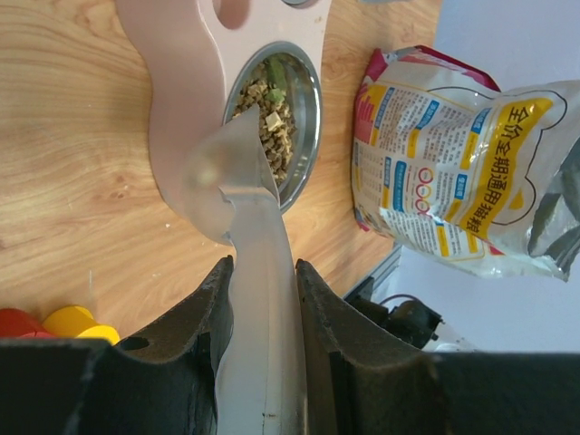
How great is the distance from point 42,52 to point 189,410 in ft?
0.675

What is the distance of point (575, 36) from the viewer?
28.12 inches

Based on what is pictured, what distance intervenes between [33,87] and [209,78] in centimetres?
9.4

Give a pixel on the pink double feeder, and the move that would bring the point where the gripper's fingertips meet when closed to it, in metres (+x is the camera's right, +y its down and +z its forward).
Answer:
[178,109], offset (-0.063, -0.089, 0.100)

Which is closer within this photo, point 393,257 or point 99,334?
point 99,334

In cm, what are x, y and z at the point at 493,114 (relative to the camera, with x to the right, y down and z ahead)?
(20.1, -10.2, 39.8)

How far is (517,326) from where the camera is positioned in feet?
2.903

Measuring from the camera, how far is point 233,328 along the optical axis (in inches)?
4.52

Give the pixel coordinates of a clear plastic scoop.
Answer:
[242,182]

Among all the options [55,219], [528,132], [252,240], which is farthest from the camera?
[528,132]

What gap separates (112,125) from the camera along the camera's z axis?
0.772 feet

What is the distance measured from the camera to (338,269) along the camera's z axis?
0.640 metres

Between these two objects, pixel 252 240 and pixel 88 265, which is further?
pixel 88 265

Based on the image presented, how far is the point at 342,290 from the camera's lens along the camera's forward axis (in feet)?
2.248

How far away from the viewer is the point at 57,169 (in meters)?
0.213

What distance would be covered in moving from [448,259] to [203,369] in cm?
49.2

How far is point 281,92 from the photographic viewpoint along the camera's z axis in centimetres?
33.1

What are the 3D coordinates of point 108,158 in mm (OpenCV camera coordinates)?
(-114, -37, 239)

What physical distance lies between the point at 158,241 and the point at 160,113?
9.5 cm
